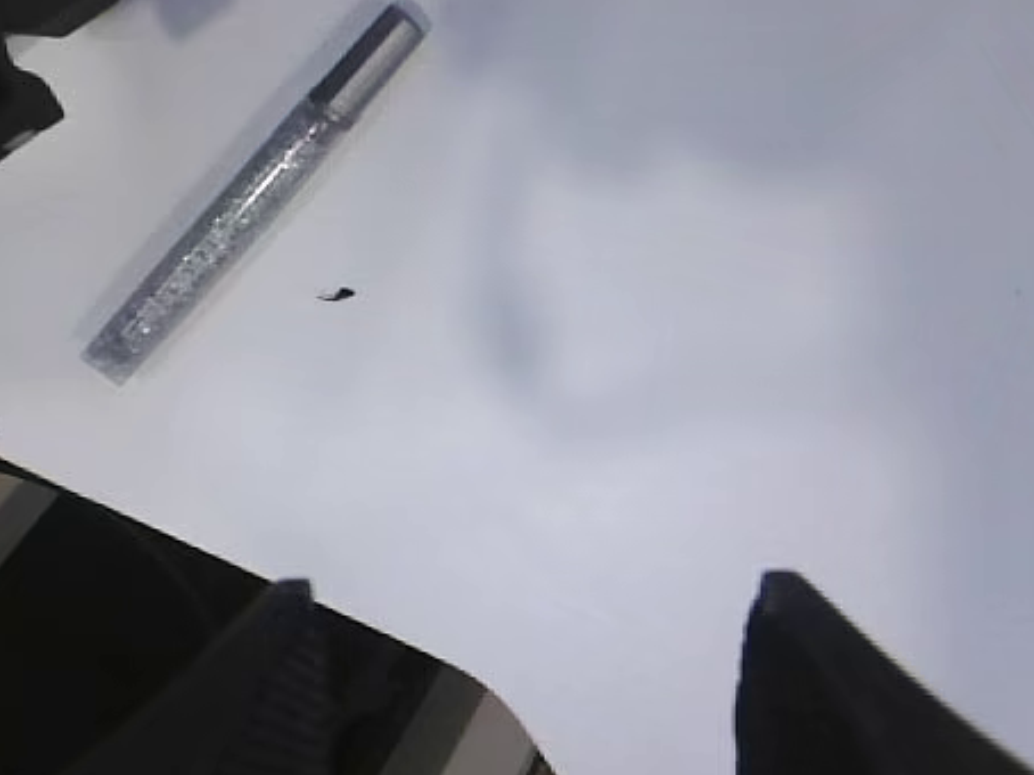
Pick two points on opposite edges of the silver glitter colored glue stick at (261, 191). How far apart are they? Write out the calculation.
Real span ≈ 12.8 cm
Endpoints: (103, 372), (413, 19)
Apparent span = √((413 - 103)² + (372 - 19)²) = 470 px
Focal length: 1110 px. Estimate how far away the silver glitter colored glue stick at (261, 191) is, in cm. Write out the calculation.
Distance = focal length · real span / apparent span = 1110 · 12.8 / 470 = 30.2 cm
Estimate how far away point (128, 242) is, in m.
0.31
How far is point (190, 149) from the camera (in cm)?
30.7
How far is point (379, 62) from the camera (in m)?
0.29
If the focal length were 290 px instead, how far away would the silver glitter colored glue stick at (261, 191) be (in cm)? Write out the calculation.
Distance = focal length · real span / apparent span = 290 · 12.8 / 470 = 7.9 cm
